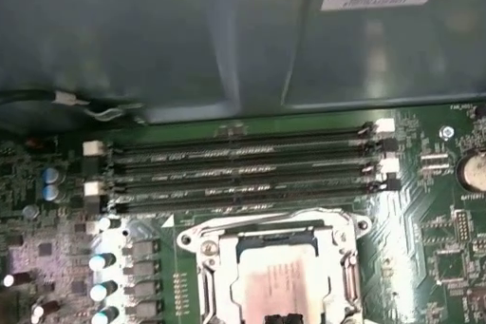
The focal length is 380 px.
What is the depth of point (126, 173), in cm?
20.0
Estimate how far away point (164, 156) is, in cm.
20.3
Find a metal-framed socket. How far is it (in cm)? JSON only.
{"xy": [206, 277], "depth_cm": 19.6}
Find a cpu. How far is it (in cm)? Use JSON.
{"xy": [274, 283], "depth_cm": 19.2}
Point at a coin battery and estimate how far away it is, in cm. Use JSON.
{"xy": [478, 170], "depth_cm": 20.2}
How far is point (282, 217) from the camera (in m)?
0.201
